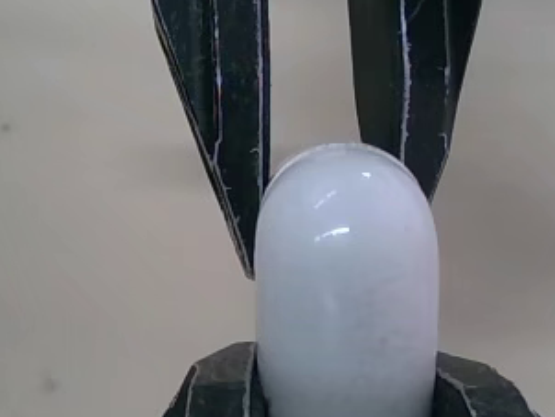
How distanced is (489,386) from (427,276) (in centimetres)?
1.4

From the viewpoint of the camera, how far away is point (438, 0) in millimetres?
110

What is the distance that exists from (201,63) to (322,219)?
0.116 feet

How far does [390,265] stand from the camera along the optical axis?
0.075 m

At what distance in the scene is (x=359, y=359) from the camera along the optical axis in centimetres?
7.4

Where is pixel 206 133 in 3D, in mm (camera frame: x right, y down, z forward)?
(-9, -10, 98)

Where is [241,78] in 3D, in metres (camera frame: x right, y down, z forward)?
(-0.005, -0.017, 0.101)

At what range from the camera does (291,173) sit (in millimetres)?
81

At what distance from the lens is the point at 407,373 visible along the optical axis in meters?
0.076

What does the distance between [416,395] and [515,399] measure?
1.0 cm

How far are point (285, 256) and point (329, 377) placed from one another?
14 millimetres

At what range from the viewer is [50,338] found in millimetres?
174

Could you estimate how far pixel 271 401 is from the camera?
79mm

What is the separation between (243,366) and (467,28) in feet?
0.203

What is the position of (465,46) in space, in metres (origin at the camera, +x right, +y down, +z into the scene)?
(0.028, -0.024, 0.109)

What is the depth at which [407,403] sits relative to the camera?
0.249ft

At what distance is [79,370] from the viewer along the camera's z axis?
0.171 meters
